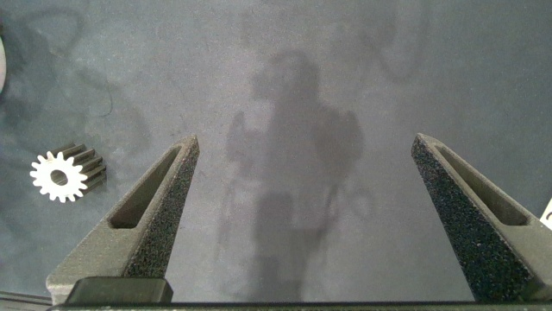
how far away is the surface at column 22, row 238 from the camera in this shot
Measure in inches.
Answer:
12.1 in.
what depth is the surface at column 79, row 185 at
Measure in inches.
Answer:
10.0 in.
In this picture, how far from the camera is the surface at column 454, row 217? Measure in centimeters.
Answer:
9.3 cm.
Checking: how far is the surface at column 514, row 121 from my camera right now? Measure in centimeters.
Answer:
26.7 cm.
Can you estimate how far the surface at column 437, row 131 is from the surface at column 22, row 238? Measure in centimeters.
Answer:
45.3 cm.
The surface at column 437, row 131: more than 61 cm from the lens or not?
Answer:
No.
